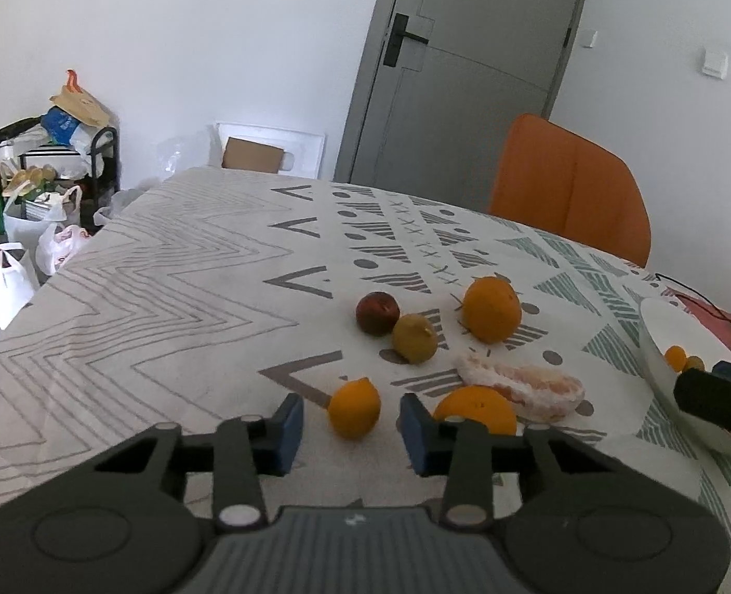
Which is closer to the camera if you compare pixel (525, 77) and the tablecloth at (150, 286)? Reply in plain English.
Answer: That's the tablecloth at (150, 286).
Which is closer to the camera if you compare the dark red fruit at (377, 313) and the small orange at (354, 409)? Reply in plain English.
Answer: That's the small orange.
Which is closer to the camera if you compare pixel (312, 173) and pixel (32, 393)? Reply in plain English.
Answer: That's pixel (32, 393).
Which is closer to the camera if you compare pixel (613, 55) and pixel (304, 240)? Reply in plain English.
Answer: That's pixel (304, 240).
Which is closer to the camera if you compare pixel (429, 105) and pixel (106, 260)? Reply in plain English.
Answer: That's pixel (106, 260).
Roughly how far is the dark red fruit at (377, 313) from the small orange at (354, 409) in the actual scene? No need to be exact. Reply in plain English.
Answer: They're about 8 cm apart.
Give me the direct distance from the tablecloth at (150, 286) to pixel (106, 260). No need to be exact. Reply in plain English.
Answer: 5 cm
